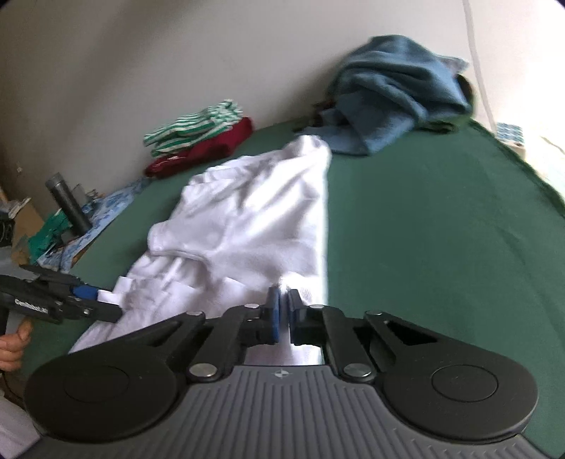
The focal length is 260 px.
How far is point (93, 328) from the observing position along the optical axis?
21.0 centimetres

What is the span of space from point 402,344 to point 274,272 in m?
0.14

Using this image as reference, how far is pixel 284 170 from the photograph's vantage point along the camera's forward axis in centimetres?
30.9

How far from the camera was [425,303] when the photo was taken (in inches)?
5.75

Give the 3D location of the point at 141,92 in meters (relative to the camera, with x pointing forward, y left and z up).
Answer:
(0.688, 0.462, 0.454)

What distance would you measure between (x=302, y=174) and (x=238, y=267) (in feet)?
0.45

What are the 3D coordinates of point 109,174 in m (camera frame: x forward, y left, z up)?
(0.922, 0.731, 0.238)

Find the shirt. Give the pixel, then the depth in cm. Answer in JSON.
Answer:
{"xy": [254, 219], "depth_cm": 26.8}

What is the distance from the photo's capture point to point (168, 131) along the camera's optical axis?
574 millimetres

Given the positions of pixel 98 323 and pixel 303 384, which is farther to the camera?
pixel 98 323

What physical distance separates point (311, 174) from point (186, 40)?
0.63 meters

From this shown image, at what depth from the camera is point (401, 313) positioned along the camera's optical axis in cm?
14.8

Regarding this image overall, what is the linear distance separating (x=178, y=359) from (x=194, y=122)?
601mm

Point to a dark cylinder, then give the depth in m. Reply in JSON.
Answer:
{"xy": [67, 201], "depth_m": 0.565}

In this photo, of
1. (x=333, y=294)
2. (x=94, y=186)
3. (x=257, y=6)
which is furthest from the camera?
(x=94, y=186)

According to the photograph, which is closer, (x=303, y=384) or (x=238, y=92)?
(x=303, y=384)

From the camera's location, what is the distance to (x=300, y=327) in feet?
0.30

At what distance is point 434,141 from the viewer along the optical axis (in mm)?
312

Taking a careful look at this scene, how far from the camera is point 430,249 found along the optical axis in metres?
0.18
